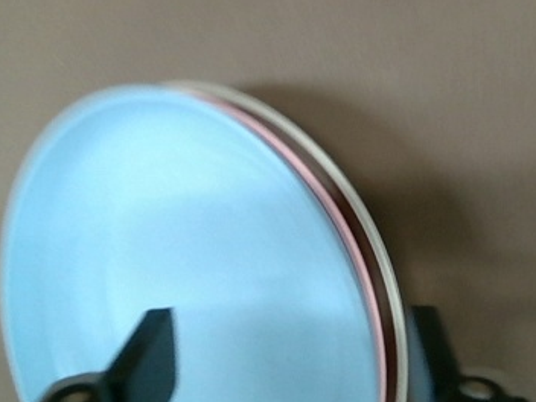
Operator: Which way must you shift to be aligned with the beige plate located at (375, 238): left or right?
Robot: right
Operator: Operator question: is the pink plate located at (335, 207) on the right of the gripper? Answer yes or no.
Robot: Yes
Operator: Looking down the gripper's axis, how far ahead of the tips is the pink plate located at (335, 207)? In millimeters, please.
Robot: 47
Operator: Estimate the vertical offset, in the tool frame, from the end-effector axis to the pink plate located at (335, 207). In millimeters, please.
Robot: up: 23
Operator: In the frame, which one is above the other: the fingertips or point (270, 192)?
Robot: Point (270, 192)
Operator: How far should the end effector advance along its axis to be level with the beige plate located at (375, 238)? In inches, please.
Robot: 2.1
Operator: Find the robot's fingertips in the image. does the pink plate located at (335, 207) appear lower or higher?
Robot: Higher
